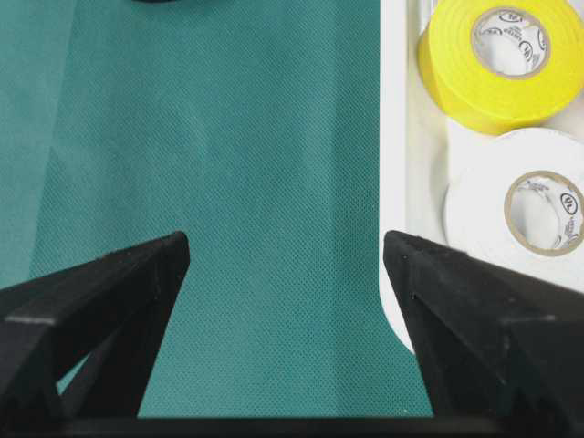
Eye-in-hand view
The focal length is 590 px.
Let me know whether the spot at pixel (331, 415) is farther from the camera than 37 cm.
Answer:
no
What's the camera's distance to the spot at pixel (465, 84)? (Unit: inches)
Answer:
10.1 in
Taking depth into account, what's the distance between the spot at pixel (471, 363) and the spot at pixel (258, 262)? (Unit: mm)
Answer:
142 mm
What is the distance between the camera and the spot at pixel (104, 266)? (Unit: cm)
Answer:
11.8 cm
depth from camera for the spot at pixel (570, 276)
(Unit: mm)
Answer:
242 mm
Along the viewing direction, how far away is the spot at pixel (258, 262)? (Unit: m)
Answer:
0.254 m
